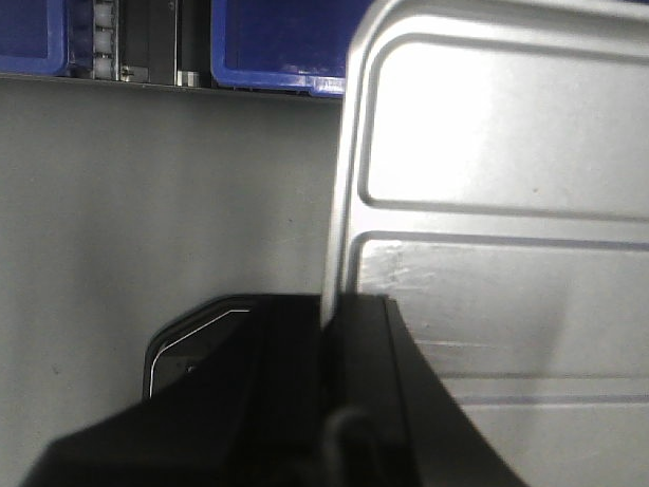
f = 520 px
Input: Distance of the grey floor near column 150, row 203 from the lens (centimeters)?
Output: 94.5 cm or so.
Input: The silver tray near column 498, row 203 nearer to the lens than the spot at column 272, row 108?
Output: yes
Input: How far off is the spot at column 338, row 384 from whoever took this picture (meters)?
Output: Roughly 0.089 m.
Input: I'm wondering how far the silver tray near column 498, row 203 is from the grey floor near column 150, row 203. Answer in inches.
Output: 35.0 in
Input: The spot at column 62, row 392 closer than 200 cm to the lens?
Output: yes
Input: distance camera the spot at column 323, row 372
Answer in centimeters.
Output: It's roughly 9.5 cm from the lens.
